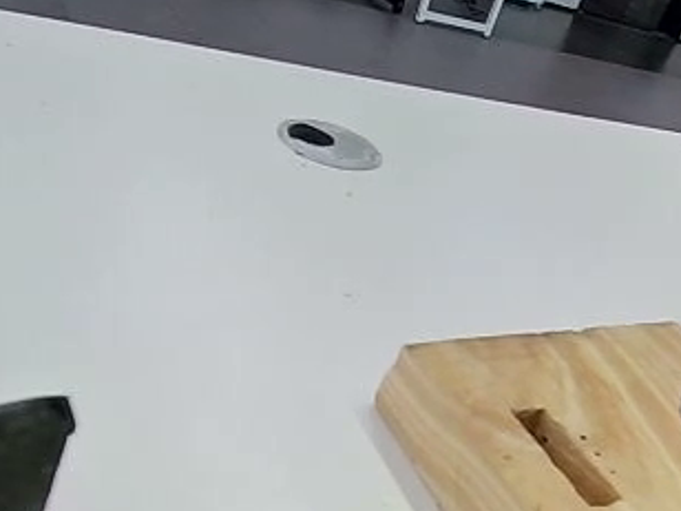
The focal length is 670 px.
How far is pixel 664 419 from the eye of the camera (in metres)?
0.206

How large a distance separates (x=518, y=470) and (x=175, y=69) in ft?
1.084

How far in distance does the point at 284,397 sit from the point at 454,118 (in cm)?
35.4

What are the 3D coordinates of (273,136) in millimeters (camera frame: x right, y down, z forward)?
(-37, -64, 385)

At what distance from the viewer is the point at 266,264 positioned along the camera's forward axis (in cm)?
27.3

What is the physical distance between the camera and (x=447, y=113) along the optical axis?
52.0 centimetres

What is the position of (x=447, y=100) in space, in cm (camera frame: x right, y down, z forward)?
(8.3, -11.7, 55.0)

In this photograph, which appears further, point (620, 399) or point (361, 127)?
point (361, 127)

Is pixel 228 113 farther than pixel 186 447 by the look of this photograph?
Yes

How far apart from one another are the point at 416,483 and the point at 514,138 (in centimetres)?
37.7

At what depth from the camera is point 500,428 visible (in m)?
0.184

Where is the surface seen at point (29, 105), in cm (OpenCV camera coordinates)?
(-14.3, -6.7, 33.0)

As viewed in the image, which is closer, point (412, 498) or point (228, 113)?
point (412, 498)

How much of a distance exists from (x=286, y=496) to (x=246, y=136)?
0.788ft

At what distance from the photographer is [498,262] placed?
0.341 metres

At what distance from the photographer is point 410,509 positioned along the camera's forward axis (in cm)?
18.0

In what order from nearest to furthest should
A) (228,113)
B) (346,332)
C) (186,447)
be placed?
(186,447), (346,332), (228,113)

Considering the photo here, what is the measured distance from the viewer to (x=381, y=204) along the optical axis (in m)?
0.354

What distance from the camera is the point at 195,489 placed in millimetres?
168

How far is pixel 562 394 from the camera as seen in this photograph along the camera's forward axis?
0.669 ft

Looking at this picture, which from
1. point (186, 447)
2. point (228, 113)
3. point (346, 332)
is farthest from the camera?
point (228, 113)

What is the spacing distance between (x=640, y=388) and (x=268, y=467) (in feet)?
0.413

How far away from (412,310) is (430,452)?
93 mm
